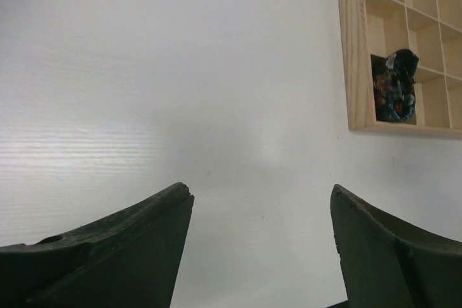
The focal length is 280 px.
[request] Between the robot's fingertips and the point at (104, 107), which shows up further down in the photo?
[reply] The robot's fingertips are further down in the photo.
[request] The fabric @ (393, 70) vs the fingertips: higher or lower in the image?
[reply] The fabric @ (393, 70) is higher in the image.
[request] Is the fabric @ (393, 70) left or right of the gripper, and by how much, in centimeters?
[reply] Probably 18.6 centimeters right.
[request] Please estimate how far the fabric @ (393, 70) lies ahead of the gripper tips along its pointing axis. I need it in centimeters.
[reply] Around 27.7 centimeters to go.
